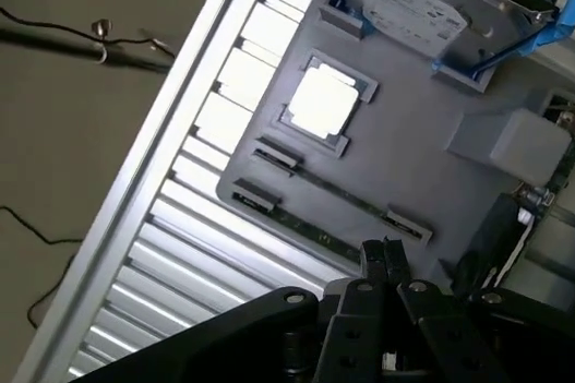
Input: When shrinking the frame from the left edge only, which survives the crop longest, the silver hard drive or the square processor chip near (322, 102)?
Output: The silver hard drive
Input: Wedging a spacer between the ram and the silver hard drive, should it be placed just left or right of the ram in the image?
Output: Right
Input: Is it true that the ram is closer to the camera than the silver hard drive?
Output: No
